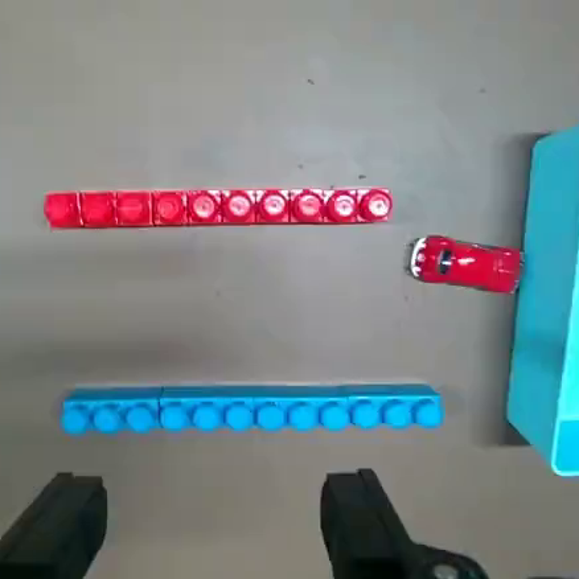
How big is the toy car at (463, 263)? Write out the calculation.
Physical span ≈ 10.6 cm
Edges: (410, 255), (521, 272)
Span in the image = √((521 - 410)² + (272 - 255)²) = 112 px
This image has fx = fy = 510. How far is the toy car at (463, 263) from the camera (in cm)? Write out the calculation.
Depth = focal length × physical span / span in the image = 510 × 10.6 / 112 = 48.3 cm
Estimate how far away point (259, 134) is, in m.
0.489
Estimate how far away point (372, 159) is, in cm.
49.8
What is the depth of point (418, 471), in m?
0.569
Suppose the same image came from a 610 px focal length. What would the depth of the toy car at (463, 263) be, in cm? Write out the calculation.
Depth = focal length × physical span / span in the image = 610 × 10.6 / 112 = 57.7 cm
